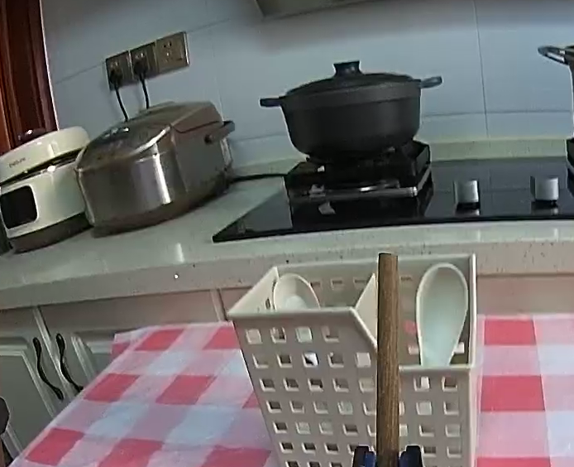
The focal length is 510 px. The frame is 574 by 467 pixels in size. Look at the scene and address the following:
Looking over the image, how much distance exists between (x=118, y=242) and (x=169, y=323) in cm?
25.7

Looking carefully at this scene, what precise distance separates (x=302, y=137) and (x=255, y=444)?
532mm

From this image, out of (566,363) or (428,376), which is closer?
(428,376)

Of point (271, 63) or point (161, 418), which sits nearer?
point (161, 418)

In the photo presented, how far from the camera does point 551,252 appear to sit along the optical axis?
48.5cm

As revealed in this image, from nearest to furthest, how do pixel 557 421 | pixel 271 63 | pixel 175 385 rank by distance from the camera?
pixel 557 421 → pixel 175 385 → pixel 271 63

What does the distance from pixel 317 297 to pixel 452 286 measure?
10.1 centimetres

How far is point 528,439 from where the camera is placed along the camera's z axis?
334mm

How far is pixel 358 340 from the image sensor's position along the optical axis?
11.31 inches

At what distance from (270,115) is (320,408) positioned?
961mm

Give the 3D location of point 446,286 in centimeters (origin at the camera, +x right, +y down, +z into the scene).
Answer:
(10.7, 3.5, 33.0)

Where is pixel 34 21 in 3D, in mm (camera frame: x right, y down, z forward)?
(-769, -659, 1302)

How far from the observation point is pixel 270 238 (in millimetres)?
669

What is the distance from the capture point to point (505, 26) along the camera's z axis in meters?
0.95

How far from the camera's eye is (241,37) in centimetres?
115.7

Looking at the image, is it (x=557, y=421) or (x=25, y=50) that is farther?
(x=25, y=50)

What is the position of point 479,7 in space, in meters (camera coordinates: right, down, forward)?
(0.373, -0.498, 0.957)

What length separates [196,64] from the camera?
1215 millimetres

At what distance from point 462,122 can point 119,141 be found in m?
0.70

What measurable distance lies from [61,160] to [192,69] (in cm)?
38.4

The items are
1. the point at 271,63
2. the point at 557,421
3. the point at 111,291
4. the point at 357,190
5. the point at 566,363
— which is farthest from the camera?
the point at 271,63

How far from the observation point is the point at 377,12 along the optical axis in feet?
3.40

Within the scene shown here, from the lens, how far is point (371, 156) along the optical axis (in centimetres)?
79.0
